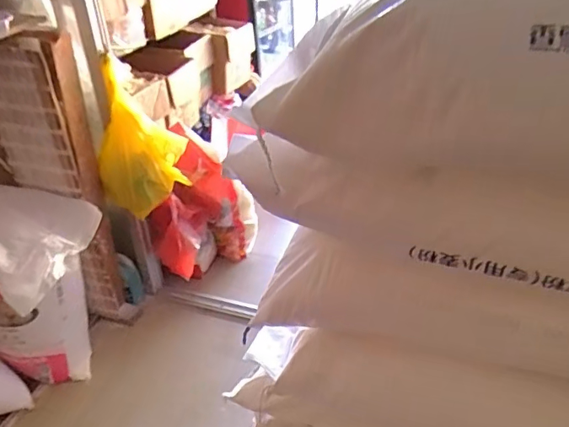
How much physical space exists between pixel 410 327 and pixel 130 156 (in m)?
1.36

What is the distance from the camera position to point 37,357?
1.63m

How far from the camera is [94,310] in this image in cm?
183.2

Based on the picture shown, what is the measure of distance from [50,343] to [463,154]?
1594mm

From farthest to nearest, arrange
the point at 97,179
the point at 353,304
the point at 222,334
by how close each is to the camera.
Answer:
the point at 222,334, the point at 97,179, the point at 353,304

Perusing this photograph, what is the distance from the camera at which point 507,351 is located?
48.4 cm

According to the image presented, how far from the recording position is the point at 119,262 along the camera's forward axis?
1833mm

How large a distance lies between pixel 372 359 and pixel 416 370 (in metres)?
0.05

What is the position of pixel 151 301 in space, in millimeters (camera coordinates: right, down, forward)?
(-537, 356, 2024)

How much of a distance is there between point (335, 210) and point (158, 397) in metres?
1.50

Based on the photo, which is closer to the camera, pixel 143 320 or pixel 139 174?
pixel 139 174

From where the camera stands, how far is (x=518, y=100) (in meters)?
0.36

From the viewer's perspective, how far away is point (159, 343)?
1905 millimetres

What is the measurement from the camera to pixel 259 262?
6.972ft

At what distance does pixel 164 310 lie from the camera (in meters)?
2.01

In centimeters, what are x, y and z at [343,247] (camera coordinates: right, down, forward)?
(6.1, 3.5, 51.6)

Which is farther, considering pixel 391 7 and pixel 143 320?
pixel 143 320

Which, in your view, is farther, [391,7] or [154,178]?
[154,178]

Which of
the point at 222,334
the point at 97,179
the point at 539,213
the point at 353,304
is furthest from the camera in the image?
the point at 222,334

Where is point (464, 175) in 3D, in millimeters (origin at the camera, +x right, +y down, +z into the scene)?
(151, -32, 418)

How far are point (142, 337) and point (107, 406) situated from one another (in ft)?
0.95

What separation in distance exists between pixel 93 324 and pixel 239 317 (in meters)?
0.55

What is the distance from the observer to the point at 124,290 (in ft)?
6.09
